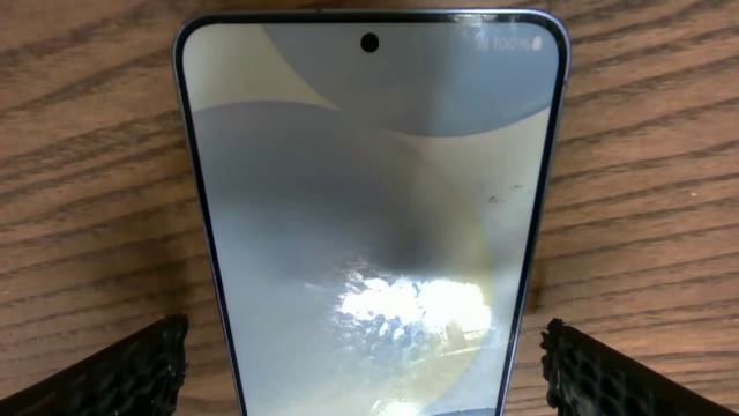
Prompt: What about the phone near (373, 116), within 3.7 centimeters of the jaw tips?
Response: no

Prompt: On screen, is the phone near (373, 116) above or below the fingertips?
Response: above

